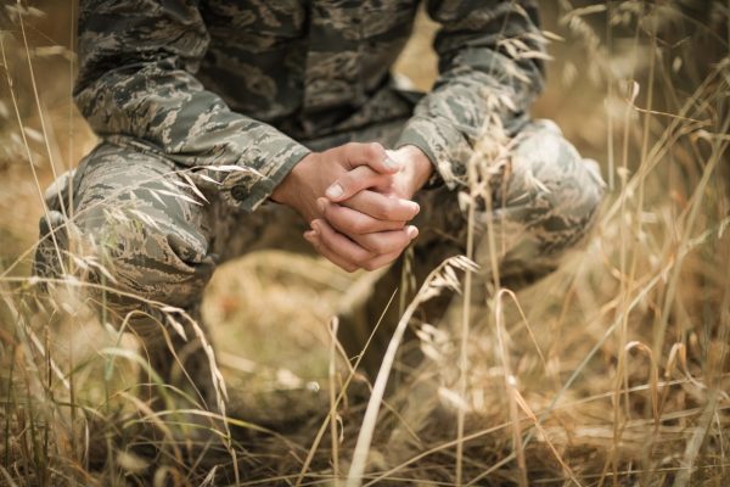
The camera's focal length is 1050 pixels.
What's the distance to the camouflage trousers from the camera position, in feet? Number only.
4.3
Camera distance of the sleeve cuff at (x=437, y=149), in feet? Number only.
4.2
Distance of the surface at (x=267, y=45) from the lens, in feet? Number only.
4.5
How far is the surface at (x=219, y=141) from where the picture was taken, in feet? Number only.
4.0
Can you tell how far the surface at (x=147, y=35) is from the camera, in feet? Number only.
4.1
